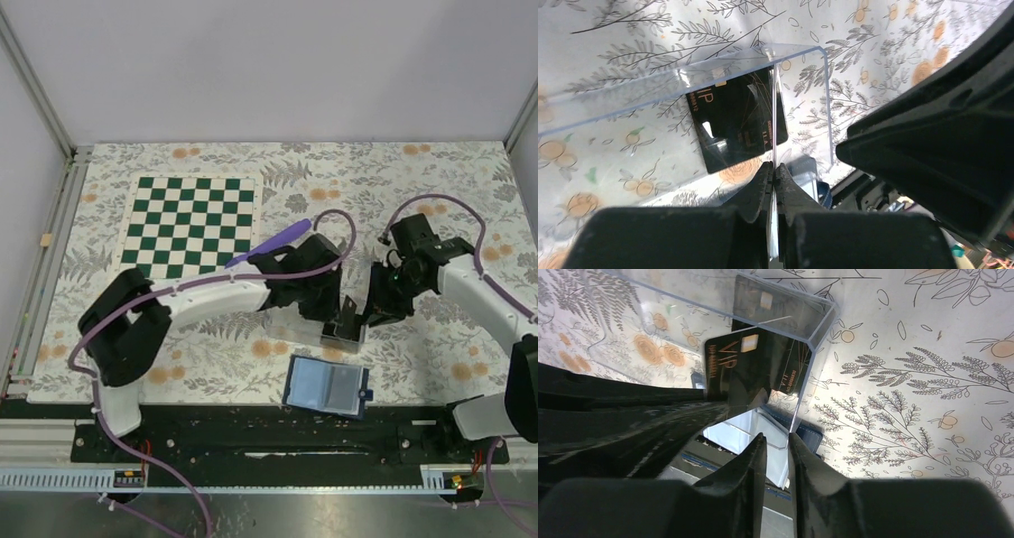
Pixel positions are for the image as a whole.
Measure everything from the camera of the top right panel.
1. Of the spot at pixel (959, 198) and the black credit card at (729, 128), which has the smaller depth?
The spot at pixel (959, 198)
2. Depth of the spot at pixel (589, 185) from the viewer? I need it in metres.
0.164 m
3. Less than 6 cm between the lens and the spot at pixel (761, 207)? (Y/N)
N
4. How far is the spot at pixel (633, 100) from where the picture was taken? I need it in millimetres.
145 mm
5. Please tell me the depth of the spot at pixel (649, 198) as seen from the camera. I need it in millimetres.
189 mm
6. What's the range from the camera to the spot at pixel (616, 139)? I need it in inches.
6.4 in
